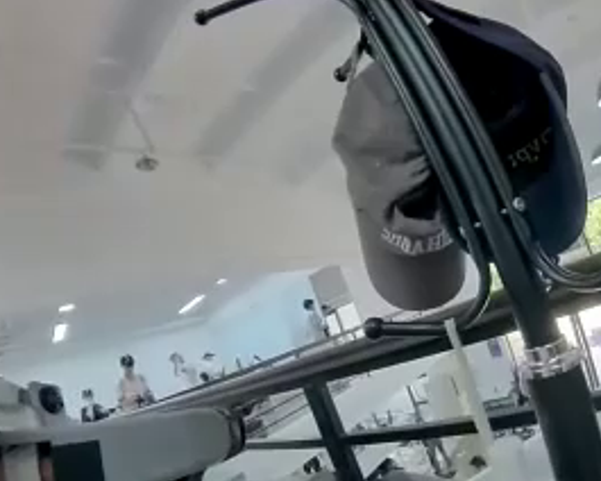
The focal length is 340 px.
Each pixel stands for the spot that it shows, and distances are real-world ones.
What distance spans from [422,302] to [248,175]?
14.752 ft

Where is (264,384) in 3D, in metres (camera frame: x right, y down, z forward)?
(-0.107, 0.383, 0.877)

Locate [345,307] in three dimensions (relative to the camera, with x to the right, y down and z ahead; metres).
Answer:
(0.768, 1.145, 5.797)

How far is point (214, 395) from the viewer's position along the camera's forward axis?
3.182 ft

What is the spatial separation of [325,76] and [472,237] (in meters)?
3.819

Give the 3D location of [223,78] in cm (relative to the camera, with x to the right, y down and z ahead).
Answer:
(-75.7, -155.6, 327.9)

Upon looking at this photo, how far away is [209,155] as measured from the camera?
422.0cm

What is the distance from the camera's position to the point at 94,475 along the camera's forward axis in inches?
4.31

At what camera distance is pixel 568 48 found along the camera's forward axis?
10.599 ft

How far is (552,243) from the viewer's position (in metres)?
0.217

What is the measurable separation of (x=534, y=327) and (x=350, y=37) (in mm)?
3658

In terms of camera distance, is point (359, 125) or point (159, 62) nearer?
point (359, 125)

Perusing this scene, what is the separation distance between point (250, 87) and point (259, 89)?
108mm

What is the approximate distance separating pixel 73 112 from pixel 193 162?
1.503 metres

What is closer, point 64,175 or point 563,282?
point 563,282

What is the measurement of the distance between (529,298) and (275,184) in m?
4.885

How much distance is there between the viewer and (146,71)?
2.871 m

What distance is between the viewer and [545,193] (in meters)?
0.221

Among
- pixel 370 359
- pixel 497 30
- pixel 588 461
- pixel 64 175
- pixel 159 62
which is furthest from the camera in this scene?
pixel 64 175

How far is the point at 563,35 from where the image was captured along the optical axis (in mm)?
3077

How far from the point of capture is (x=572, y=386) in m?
0.195

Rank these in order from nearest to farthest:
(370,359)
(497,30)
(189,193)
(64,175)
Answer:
(497,30)
(370,359)
(64,175)
(189,193)

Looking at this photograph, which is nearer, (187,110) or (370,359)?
(370,359)
